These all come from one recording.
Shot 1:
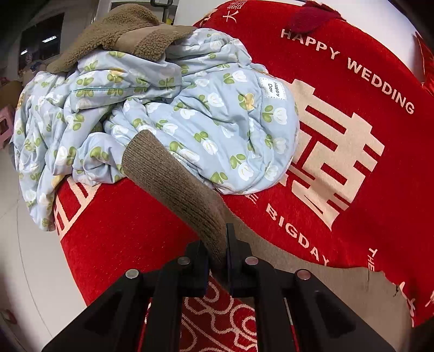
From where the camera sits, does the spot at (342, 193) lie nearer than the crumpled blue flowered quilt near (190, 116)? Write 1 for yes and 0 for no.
0

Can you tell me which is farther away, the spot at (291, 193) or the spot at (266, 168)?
spot at (291, 193)

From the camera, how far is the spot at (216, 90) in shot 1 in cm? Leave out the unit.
27.1

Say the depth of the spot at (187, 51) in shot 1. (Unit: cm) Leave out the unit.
27.0

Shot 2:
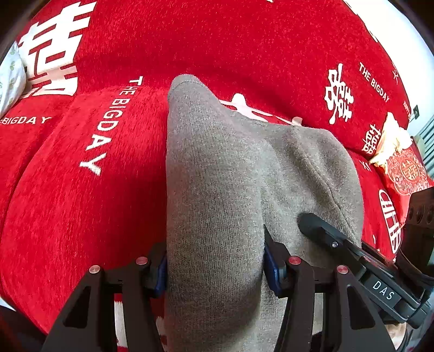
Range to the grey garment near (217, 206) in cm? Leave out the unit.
8.5

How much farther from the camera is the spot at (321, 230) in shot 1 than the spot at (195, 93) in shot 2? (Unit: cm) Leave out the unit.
20.0

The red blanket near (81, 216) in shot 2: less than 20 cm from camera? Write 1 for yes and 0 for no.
1

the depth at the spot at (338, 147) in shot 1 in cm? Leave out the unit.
32.6

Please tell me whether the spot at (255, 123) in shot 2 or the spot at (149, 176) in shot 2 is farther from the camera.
spot at (255, 123) in shot 2

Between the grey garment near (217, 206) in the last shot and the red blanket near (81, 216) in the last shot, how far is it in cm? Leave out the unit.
14.1

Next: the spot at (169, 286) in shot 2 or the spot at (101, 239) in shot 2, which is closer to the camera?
spot at (169, 286) in shot 2

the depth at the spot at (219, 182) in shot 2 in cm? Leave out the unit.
9.0

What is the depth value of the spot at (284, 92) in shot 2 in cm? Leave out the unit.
33.8

